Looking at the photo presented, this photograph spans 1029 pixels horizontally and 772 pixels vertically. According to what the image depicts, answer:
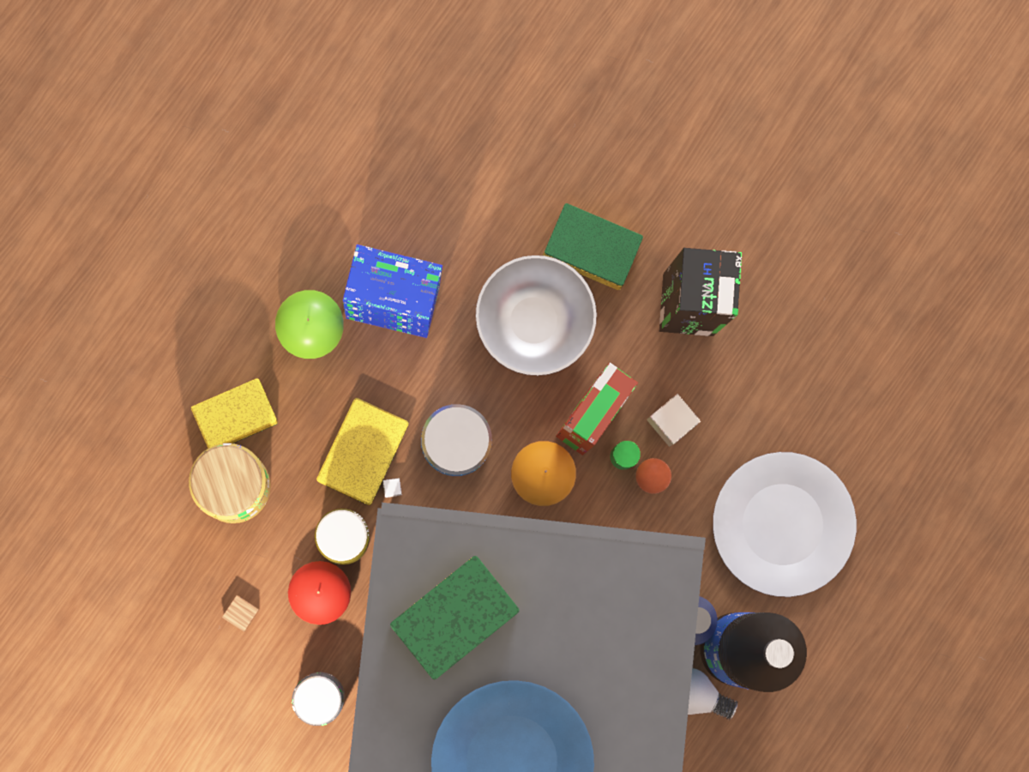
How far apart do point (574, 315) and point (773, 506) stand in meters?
0.34

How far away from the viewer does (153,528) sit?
2.69m

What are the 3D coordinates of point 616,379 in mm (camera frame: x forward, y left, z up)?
(2576, -117, 7)

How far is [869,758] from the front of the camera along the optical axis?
2.71 metres

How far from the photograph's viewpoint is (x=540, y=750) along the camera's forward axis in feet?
7.11

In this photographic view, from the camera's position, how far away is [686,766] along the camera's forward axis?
106.19 inches

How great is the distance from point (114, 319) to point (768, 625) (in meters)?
0.88

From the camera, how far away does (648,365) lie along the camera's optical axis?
274.4 centimetres

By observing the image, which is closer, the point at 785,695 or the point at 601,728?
the point at 601,728

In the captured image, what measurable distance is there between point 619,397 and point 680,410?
0.15 metres

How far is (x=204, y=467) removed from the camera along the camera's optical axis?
2.57 meters

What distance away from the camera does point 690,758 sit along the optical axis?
2.70 metres

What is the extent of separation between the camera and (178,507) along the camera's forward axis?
2696mm

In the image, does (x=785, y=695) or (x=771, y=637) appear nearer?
(x=771, y=637)

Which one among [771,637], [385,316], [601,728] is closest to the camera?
[601,728]

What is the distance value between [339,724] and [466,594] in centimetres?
58.9

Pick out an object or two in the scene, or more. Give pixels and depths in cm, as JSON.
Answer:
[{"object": "cylinder", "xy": [625, 455], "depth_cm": 268.7}, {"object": "bottle", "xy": [755, 651], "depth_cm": 244.0}]

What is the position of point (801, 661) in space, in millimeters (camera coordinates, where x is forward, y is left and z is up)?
(2470, -316, -304)
